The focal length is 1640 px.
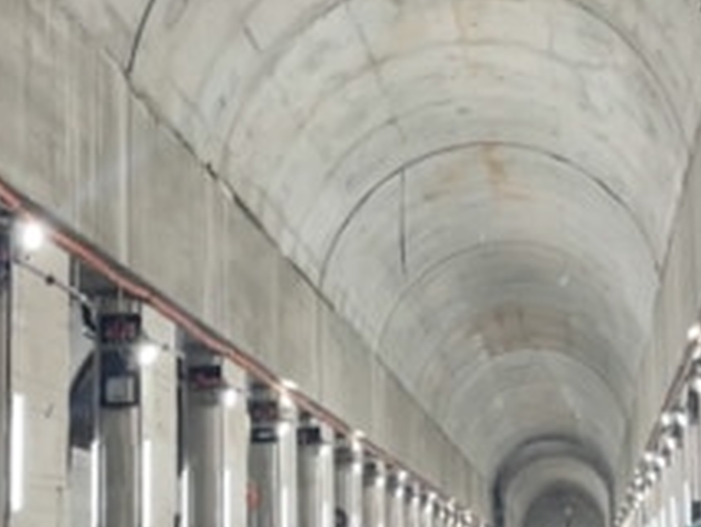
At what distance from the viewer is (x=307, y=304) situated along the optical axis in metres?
32.5

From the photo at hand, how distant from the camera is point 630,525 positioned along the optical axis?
178 ft

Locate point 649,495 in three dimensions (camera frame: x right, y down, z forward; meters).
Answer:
(7.58, 5.88, 41.30)

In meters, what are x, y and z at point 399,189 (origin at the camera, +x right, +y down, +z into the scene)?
(1.00, -1.49, 33.39)

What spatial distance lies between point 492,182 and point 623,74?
387 inches

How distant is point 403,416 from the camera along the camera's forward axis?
46565 mm

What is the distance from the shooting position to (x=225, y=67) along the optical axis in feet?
76.7

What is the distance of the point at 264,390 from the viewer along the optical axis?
1148 inches

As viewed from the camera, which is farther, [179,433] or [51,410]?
[179,433]

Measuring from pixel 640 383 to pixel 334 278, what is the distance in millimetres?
11819

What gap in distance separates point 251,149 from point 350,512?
13.1m

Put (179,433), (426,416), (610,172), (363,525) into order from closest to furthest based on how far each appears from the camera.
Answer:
(179,433)
(610,172)
(363,525)
(426,416)

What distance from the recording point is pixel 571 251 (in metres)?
38.8

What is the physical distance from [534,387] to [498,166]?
29376 mm

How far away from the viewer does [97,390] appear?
70.1ft

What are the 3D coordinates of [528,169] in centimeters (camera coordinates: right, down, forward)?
(355, -186, 3296)

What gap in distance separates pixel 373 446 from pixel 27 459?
23.3m

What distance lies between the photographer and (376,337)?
41.1m

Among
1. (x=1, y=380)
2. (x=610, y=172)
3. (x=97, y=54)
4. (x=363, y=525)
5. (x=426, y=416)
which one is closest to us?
(x=1, y=380)

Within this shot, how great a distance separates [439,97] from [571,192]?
5810 millimetres

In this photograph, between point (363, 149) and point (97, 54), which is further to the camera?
point (363, 149)

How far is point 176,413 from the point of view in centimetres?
2374

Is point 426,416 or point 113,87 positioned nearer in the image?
point 113,87
